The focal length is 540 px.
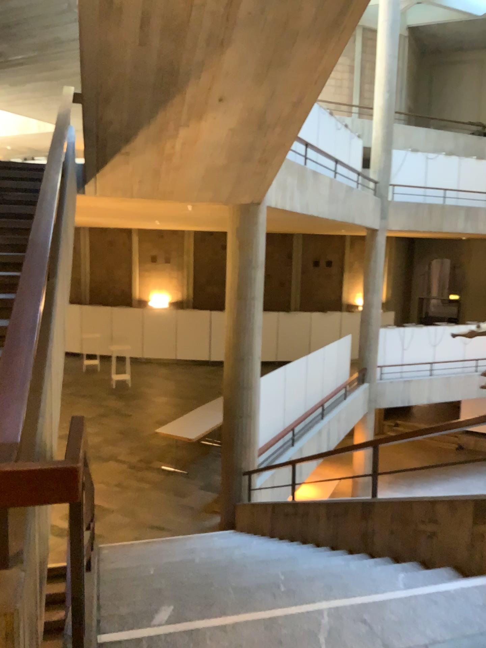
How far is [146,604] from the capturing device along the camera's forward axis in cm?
271

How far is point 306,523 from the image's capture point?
476 cm

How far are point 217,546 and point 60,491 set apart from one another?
10.4 feet

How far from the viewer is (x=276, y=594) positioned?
2.61 meters

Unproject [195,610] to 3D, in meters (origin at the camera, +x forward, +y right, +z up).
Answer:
(2.48, -0.22, -1.34)

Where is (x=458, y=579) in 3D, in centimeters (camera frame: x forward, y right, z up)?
(273, 109, -133)

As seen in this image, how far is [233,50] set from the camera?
4754 mm

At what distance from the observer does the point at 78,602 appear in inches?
72.6

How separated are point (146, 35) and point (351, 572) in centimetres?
433

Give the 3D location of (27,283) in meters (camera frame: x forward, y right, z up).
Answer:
(2.50, -0.99, 0.15)

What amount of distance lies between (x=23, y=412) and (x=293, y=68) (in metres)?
4.10

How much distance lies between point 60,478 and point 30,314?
0.95 metres

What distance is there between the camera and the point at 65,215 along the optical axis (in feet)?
12.7

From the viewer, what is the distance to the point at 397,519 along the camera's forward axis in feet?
11.8

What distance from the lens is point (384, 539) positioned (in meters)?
3.69

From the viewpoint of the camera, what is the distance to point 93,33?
14.7ft
